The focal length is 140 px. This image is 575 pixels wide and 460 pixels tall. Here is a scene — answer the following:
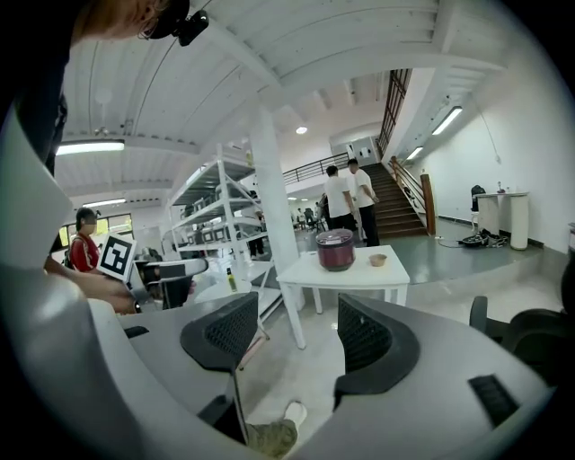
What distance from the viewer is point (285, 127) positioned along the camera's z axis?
21.614 ft

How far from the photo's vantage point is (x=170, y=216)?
2.055 meters

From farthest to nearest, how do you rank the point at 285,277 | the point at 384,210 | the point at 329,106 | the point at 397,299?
the point at 329,106, the point at 384,210, the point at 285,277, the point at 397,299

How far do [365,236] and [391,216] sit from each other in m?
1.078

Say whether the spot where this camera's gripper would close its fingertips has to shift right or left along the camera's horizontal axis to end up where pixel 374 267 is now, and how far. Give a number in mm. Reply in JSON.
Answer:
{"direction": "right", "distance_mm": 503}

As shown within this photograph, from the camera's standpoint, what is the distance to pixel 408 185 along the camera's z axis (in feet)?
10.085

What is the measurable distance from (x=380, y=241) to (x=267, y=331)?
2.758m

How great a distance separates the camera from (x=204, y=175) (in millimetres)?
1341

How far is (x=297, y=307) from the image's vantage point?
1.543 meters

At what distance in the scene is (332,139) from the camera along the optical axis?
21.101ft

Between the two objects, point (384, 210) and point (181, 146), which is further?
point (384, 210)

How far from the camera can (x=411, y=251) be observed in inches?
72.62

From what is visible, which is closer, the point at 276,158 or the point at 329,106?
the point at 276,158

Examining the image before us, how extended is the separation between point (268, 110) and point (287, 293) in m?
2.142

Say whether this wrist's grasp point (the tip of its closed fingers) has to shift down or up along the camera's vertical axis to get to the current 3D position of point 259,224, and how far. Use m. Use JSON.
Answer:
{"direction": "up", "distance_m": 0.110}

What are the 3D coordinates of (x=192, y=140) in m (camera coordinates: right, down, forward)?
(-1.846, -1.606, 1.864)

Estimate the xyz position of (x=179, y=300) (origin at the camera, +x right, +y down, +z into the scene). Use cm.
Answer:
(-21.7, 13.5, 19.2)

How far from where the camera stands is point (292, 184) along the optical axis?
24.982ft

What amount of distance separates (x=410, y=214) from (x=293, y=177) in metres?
6.231

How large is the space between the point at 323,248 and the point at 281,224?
2.712 ft

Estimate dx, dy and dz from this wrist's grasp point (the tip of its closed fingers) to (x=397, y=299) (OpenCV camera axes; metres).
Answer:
(0.568, 0.333, 0.476)

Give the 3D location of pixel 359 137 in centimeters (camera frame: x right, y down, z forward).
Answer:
(339.7, -472.6, 586.7)

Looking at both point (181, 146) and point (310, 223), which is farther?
point (310, 223)

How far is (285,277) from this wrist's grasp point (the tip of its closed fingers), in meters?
0.854

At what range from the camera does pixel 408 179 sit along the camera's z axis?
3014 millimetres

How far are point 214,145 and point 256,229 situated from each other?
5.773ft

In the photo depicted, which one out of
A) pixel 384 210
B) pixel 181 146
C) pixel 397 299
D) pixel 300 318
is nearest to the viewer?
pixel 397 299
